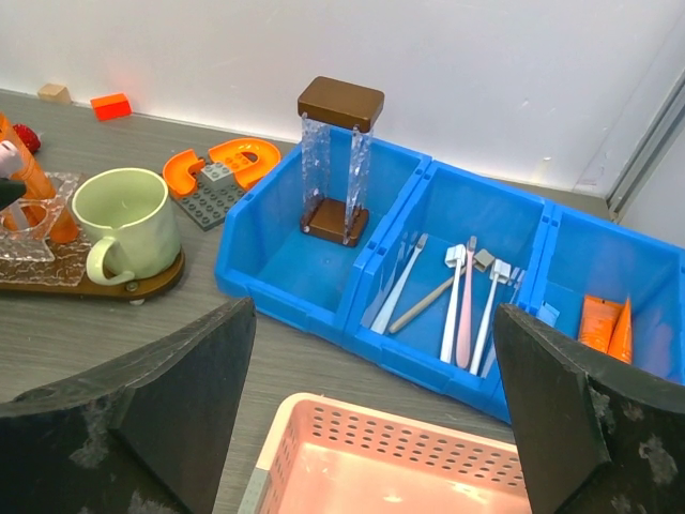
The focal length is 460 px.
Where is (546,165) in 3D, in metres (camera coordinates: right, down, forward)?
(0.328, -0.147, 0.719)

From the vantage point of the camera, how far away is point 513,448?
1.158 feet

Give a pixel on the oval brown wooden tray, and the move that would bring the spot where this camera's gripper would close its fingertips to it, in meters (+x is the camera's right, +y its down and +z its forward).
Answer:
(153, 286), offset (-0.210, 0.014, 0.363)

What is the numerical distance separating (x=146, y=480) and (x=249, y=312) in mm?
69

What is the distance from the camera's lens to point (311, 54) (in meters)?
0.671

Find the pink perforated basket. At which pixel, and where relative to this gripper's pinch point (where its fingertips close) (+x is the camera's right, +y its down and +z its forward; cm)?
(395, 439), offset (3.6, 13.6, 23.7)

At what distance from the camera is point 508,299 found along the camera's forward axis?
51.2cm

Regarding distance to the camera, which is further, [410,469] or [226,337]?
[410,469]

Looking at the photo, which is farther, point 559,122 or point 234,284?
point 559,122

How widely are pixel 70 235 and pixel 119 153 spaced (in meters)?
0.211

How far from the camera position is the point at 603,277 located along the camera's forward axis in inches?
21.09

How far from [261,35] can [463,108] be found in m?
0.311

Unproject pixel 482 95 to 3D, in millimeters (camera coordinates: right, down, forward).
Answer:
(205, -236, 662)

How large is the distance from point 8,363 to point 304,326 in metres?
0.288

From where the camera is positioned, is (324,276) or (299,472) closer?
(299,472)

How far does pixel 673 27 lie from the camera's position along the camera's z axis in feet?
1.796

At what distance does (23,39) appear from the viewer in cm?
74.7

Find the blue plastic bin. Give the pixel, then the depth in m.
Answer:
[287, 306], 0.475 m

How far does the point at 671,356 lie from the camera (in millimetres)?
403

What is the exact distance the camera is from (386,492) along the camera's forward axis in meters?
0.404
